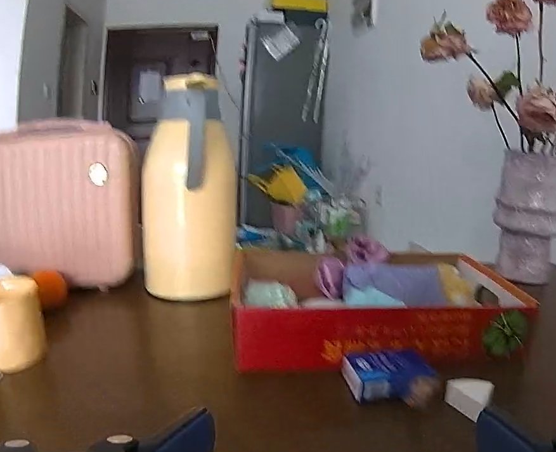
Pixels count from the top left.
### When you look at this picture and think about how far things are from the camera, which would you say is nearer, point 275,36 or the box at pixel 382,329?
the box at pixel 382,329

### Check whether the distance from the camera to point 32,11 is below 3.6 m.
yes

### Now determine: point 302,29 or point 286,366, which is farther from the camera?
point 302,29

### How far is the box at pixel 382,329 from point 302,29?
3.06 m

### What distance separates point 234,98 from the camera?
4.79 m

